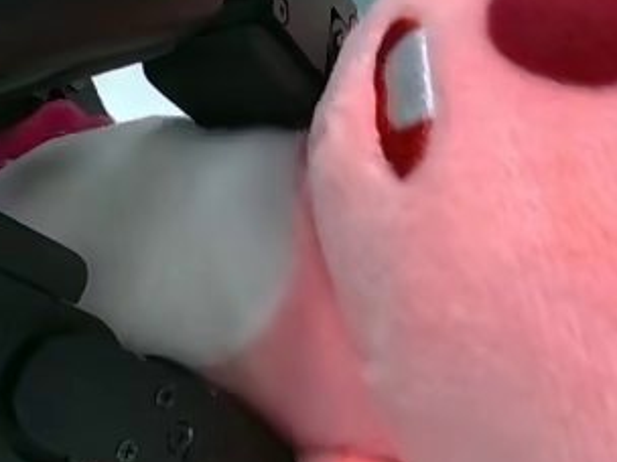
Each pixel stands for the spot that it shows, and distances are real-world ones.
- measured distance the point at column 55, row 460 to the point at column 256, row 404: 31 mm
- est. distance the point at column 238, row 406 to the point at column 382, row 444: 20 mm
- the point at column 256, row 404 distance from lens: 114 mm
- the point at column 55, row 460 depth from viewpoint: 92 mm
